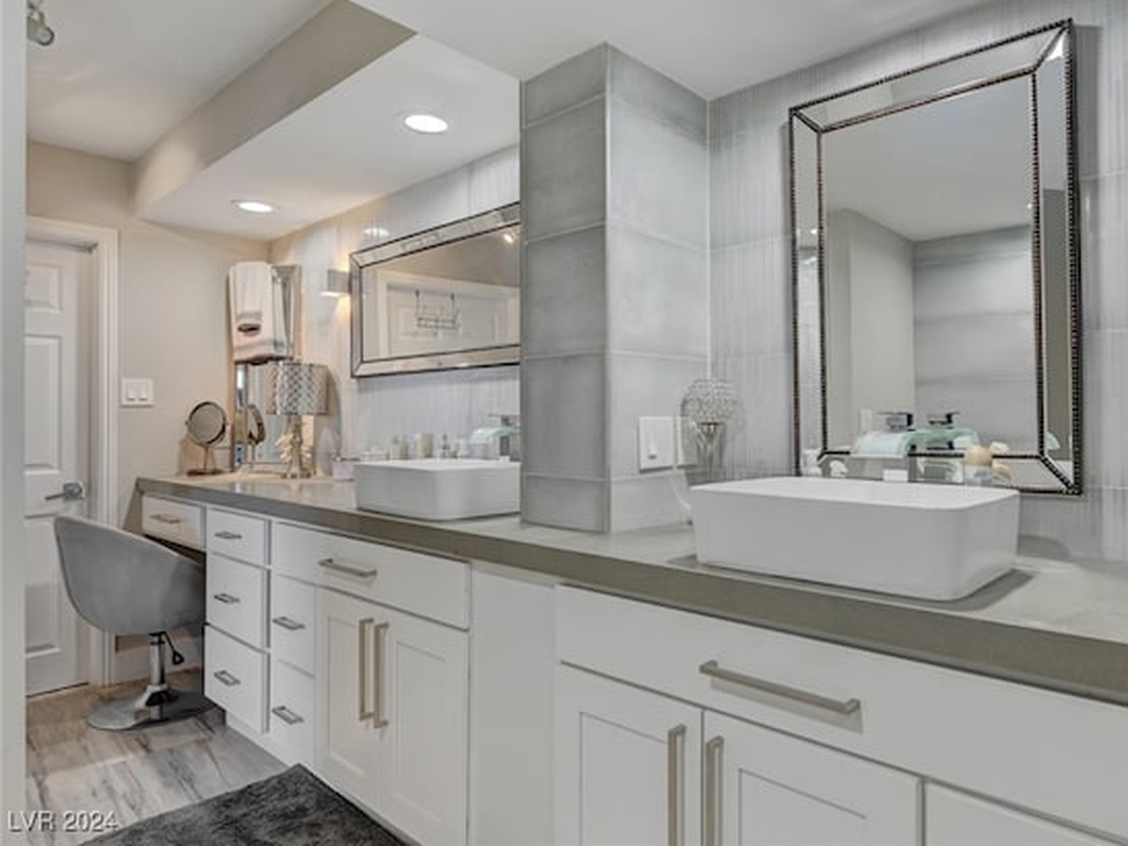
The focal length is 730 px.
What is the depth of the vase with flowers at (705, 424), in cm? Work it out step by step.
Opposite edges: (715, 379), (696, 481)
Physical size ≈ 26.1 cm
Apparent size = √((715 - 696)² + (481 - 379)²) = 104 px
Depth = focal length × physical size / apparent size = 730 × 26.1 / 104 = 183.2 cm
